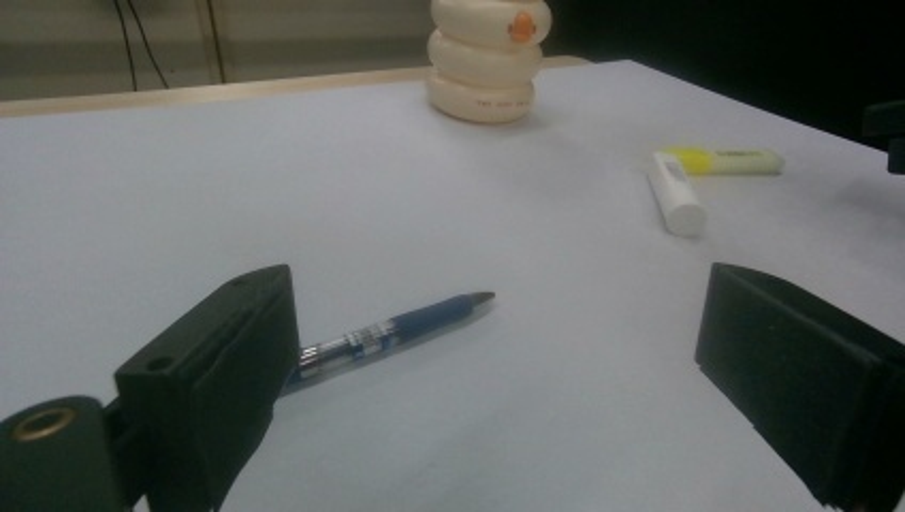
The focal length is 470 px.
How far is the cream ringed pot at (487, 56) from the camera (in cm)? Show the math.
Real size ≈ 9.5 cm
Opposite edges: (430, 61), (541, 61)
Apparent size = 541 - 430 = 111 px
Distance from the camera = focal length · real size / apparent size = 470 · 9.5 / 111 = 40.2 cm
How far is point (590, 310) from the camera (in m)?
0.24
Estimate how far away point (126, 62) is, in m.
1.18
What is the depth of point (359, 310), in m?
0.22
